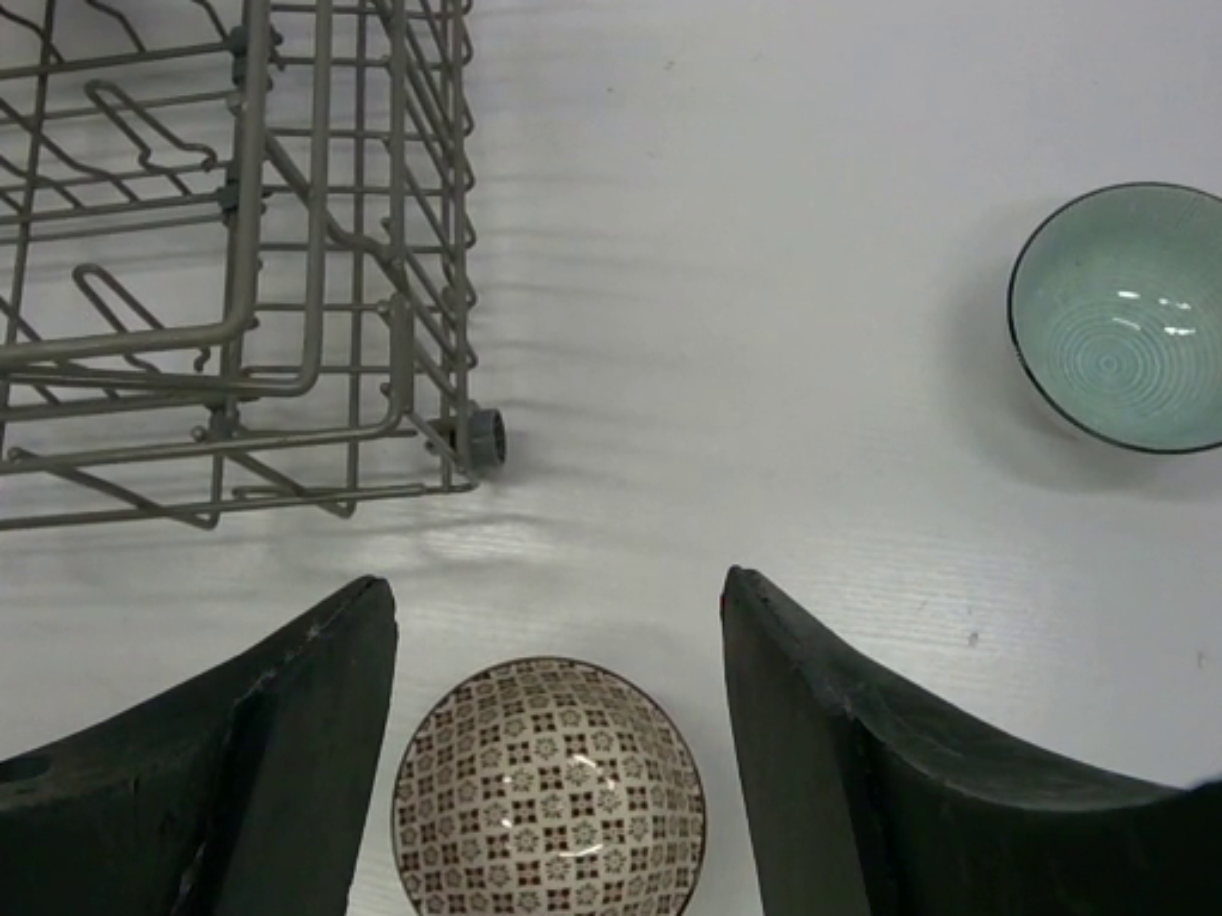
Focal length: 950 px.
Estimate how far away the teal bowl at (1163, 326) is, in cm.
38.3
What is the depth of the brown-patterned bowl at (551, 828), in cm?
35.4
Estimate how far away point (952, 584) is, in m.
0.41
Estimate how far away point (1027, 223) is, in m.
0.44
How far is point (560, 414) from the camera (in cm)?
44.3
